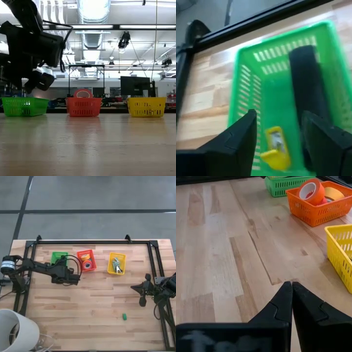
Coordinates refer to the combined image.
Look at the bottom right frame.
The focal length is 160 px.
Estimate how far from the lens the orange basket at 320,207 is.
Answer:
Close to 0.32m.
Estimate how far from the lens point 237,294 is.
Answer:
Close to 0.24m.
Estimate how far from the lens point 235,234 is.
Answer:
Close to 0.36m.
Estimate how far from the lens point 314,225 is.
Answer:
Close to 0.36m.
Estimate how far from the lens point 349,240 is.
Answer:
Close to 0.27m.
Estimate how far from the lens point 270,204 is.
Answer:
Close to 0.46m.
